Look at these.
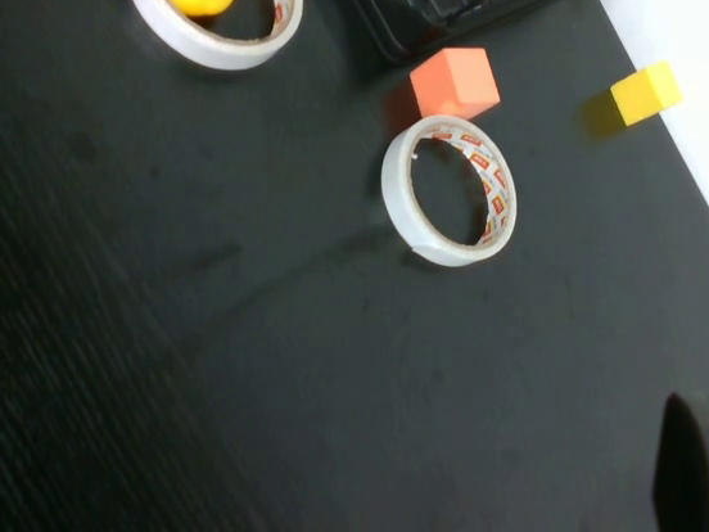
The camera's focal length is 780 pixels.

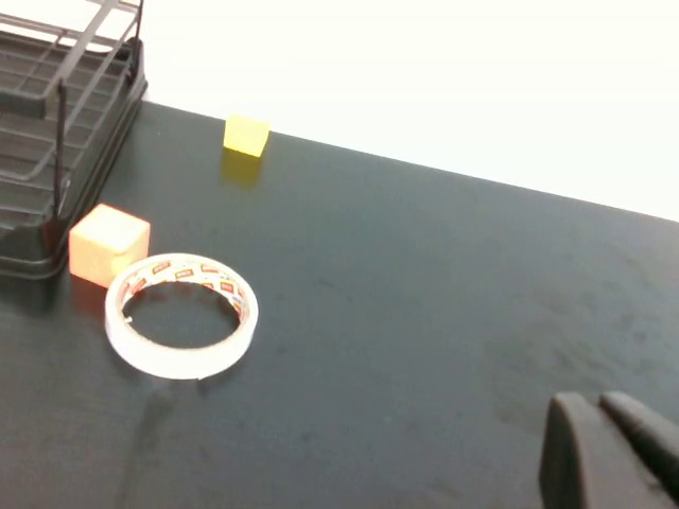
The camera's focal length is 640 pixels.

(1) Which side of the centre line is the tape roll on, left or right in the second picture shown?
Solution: left
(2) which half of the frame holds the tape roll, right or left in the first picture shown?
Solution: left
